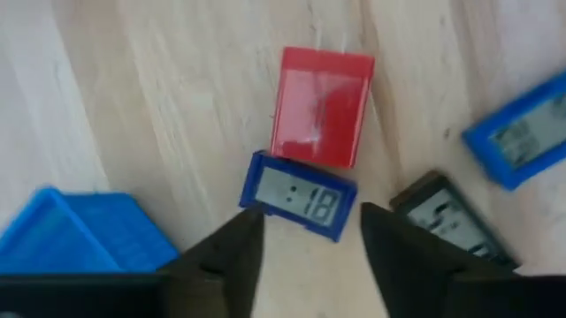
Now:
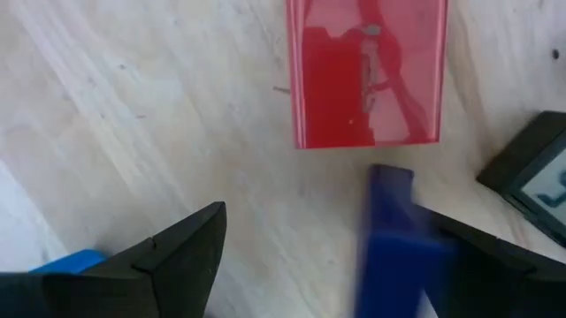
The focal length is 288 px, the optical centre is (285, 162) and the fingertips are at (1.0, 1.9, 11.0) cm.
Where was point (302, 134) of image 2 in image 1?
[273, 145]
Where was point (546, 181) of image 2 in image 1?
[426, 210]
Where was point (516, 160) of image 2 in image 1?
[408, 192]
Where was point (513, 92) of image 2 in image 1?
[419, 152]
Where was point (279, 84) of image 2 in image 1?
[273, 113]
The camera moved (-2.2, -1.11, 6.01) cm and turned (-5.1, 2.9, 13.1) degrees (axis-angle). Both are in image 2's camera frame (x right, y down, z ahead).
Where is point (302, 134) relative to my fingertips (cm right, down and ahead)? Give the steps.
Same point in image 1: (273, 145)
Lens distortion: small
With the camera's turn undone = (273, 145) rotated by (5.1, -2.9, -13.1) degrees = (252, 124)
Disparity in x = 252 - 302 = -50 px
Pixels from centre = 252 - 285 = -33 px
Depth = (focal length * move right - pixels from centre * move ahead) / disparity = (288 * (-2.2) - (-33) * 6.01) / (-50) = (-633.6 - (-198.33)) / (-50) = -435.27 / (-50) = 8.7 cm
Right of the camera = (x - centre x) * depth / focal length = (302 - 285) * 8.7 / 288 = 0.5 cm
Down from the camera = (y - centre y) * depth / focal length = (134 - 162) * 8.7 / 288 = -0.8 cm
From the fingertips = (right, down, depth) - fingertips = (0.5, -0.8, 8.7) - (1.0, 1.9, 11.0) = (-0.5, -2.7, -2.3) cm
Would the fingertips close on that exact spot? no
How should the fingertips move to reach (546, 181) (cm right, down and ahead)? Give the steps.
Same point in image 1: (426, 210)
Lens distortion: small
With the camera's turn undone = (426, 210) rotated by (5.1, -2.9, -13.1) degrees = (412, 153)
Disparity in x = 412 - 546 = -134 px
Pixels from centre = 412 - 285 = 127 px
Depth = (focal length * move right - pixels from centre * move ahead) / disparity = (288 * (-2.2) - 127 * 6.01) / (-134) = (-633.6 - 763.27) / (-134) = -1396.87 / (-134) = 10.4 cm
Right of the camera ≈ 9.6 cm
Down from the camera ≈ 0.7 cm
From the fingertips = (right, down, depth) - fingertips = (9.6, 0.7, 10.4) - (1.0, 1.9, 11.0) = (8.6, -1.2, -0.6) cm
Would the fingertips close on that exact spot? no
